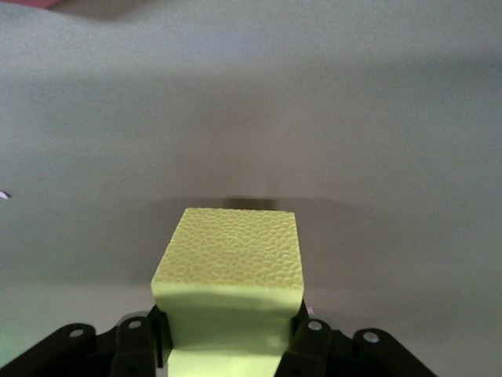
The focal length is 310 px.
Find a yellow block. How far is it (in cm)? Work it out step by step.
Location: (227, 283)
Edges: (153, 292), (303, 292)
Size in pixels = 303 - 153 = 150 px
True size ~ 5.7 cm
Depth = focal length * true size / size in pixels = 310 * 5.7 / 150 = 11.8 cm
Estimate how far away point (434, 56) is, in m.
0.148
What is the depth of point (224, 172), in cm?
18.1
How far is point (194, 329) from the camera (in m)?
0.123
